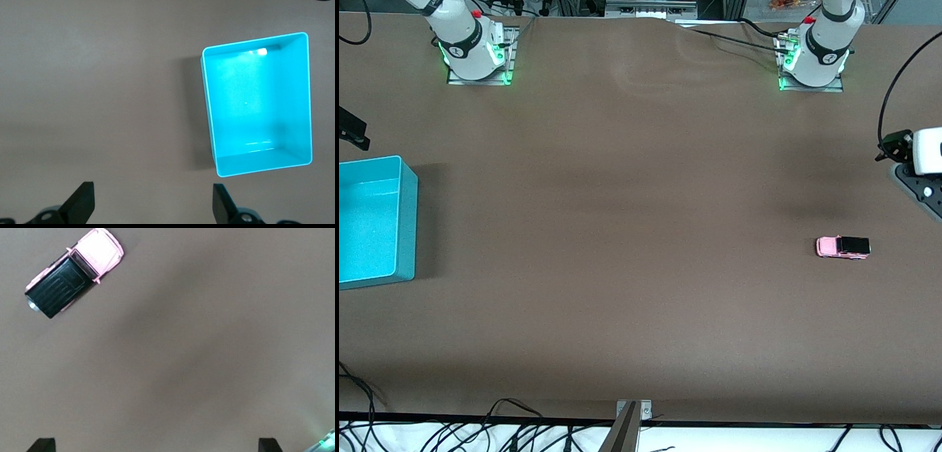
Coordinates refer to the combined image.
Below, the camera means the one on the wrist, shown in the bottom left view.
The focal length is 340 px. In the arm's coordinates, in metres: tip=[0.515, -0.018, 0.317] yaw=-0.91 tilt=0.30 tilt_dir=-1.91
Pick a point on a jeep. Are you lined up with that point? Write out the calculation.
Jeep: at (75, 272)
Where the gripper would land: (131, 281)
Error right in the image ≈ -0.066 m
Error up in the image ≈ 0.027 m
Image right, in the arm's axes = (cos(yaw), sin(yaw)) = (cos(-0.91), sin(-0.91)) = (0.614, -0.790)
Image up, in the arm's axes = (-sin(yaw), cos(yaw)) = (0.790, 0.614)
Move = error right * image right + error up * image up = -0.066 * (0.614, -0.790) + 0.027 * (0.790, 0.614) = (-0.019, 0.069) m
New position = tip + move = (0.515, -0.018) + (-0.019, 0.069) = (0.496, 0.051) m
Length of the move = sqrt((-0.019)^2 + 0.069^2) = 0.072 m
Lined up (within 0.02 m)? 0.072 >= 0.02, so no
